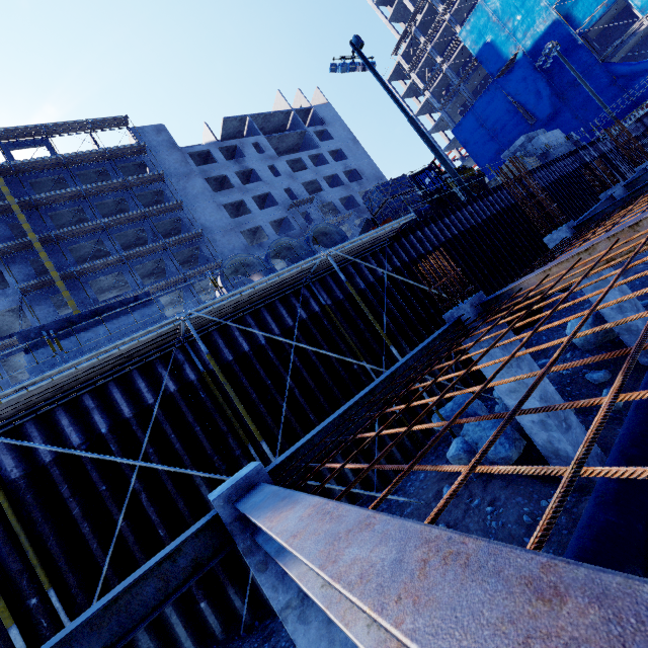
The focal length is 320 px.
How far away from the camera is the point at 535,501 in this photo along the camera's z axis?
5.68m

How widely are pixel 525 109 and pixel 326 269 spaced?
48.0 meters

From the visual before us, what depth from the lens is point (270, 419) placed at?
8172 mm

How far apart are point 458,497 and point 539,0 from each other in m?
54.7

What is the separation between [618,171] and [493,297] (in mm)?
29252

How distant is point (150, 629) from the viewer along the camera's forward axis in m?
6.03

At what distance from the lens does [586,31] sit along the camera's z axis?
36469 mm

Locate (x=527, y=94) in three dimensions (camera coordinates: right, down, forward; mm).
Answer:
(25650, -28976, 40938)

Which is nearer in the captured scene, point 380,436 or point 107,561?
point 107,561

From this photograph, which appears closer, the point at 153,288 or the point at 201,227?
the point at 153,288

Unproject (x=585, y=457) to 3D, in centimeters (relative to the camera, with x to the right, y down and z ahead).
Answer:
(90, 46, 112)

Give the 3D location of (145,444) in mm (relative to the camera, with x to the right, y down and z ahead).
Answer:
(-3820, 2586, 6926)

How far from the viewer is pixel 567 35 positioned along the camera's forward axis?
36.3 metres

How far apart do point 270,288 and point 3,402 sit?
5.62 metres

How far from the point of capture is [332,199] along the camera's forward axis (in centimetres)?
4572

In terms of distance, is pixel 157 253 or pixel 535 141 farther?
pixel 157 253

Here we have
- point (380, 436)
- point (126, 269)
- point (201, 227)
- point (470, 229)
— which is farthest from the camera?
point (201, 227)

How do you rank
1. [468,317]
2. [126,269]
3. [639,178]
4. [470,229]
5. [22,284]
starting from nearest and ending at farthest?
1. [468,317]
2. [639,178]
3. [470,229]
4. [22,284]
5. [126,269]

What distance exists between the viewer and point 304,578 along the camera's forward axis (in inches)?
77.8

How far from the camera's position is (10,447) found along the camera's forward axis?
6.21m

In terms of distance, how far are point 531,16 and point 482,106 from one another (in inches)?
374

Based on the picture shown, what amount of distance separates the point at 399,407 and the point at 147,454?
6122mm

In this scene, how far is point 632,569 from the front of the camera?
11.1ft
